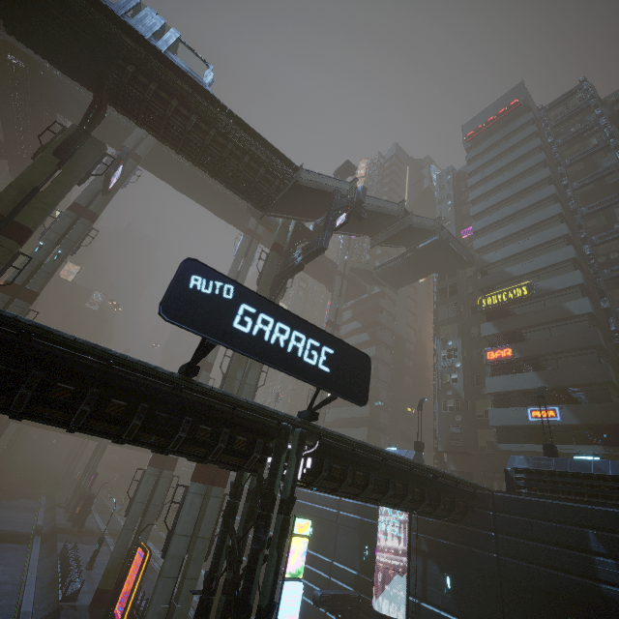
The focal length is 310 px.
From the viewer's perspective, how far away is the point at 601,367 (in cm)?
2359

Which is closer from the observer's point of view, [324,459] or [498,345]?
[324,459]

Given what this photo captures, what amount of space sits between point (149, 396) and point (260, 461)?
4716 mm

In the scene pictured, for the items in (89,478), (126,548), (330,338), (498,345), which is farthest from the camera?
(89,478)

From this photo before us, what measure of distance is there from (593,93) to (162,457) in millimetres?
62977

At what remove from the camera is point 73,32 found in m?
17.4

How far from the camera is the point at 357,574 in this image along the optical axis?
21.1m

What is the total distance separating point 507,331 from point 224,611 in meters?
31.0

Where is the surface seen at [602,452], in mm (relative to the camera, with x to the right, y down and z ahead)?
(20295, 9896, 21469)

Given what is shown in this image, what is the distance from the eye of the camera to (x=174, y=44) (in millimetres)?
20797

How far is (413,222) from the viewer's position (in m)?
33.4

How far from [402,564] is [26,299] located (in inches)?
1297

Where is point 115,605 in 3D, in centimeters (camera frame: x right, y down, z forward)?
(-1201, 1836, 1917)

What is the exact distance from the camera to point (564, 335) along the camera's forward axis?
26.5 m

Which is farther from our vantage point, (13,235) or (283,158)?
(283,158)

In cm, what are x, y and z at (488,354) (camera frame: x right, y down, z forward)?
(1786, 448, 3081)

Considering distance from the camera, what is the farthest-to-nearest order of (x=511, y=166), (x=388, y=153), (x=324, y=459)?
1. (x=388, y=153)
2. (x=511, y=166)
3. (x=324, y=459)

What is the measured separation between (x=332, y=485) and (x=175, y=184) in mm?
41876

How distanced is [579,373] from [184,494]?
29851 mm

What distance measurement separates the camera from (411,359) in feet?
171

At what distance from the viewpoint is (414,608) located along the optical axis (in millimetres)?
17562

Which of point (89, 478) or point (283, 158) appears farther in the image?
point (89, 478)

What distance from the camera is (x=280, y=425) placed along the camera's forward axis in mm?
12180
